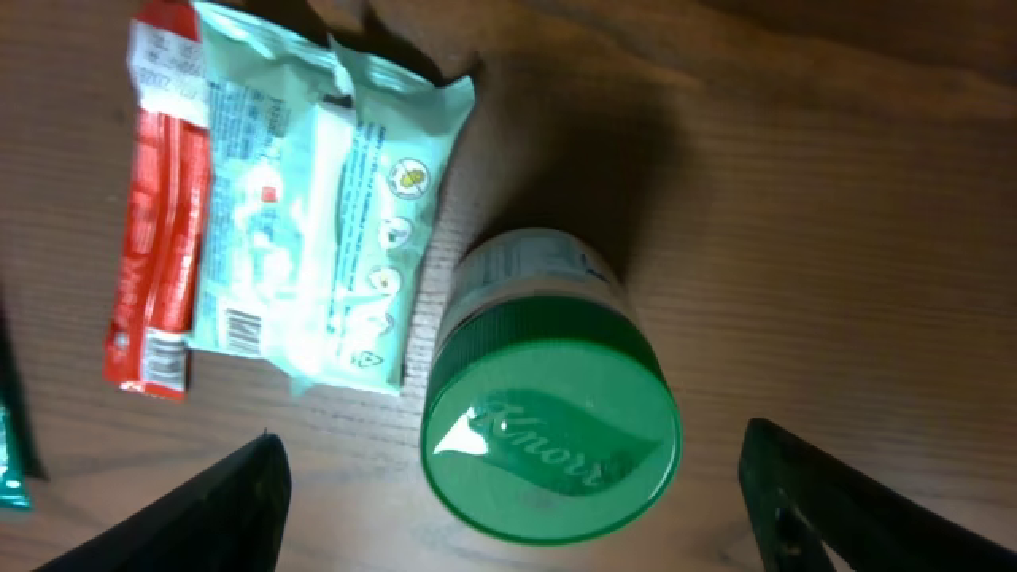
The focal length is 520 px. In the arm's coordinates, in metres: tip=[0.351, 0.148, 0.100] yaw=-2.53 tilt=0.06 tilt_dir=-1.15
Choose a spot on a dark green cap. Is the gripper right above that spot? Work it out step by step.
Dark green cap: at (552, 428)
Spot straight below the gripper: (502, 387)
Offset right in the picture ~ 0.012 m
Offset up in the picture ~ -0.011 m
Picture right, in the arm's axes = (cos(yaw), sin(yaw)) = (cos(-2.53), sin(-2.53)) = (-0.819, -0.574)
Picture up, in the arm's axes = (-sin(yaw), cos(yaw)) = (0.574, -0.819)
Move = offset right * picture right + offset up * picture up = 0.012 * (-0.819, -0.574) + (-0.011) * (0.574, -0.819) = (-0.016, 0.002) m
Goal = tip + move = (0.351, 0.148) + (-0.016, 0.002) = (0.335, 0.150) m
Length of the move = sqrt((-0.016)**2 + 0.002**2) = 0.016 m
Lined up (within 0.02 m)? 0.016 < 0.02, so yes
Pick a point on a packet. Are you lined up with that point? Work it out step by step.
Packet: at (146, 351)
Spot straight below the gripper: (502, 387)
Offset right in the picture ~ -0.139 m
Offset up in the picture ~ -0.031 m, after correcting for the viewing angle (in raw pixels, the point is above the landing spot)
Picture right, in the arm's axes = (cos(yaw), sin(yaw)) = (cos(-2.53), sin(-2.53)) = (-0.819, -0.574)
Picture up, in the arm's axes = (-sin(yaw), cos(yaw)) = (0.574, -0.819)
Move = offset right * picture right + offset up * picture up = -0.139 * (-0.819, -0.574) + (-0.031) * (0.574, -0.819) = (0.096, 0.105) m
Goal = tip + move = (0.351, 0.148) + (0.096, 0.105) = (0.447, 0.253) m
Length of the move = sqrt(0.096**2 + 0.105**2) = 0.142 m
Lined up (within 0.02 m)? 0.142 >= 0.02, so no
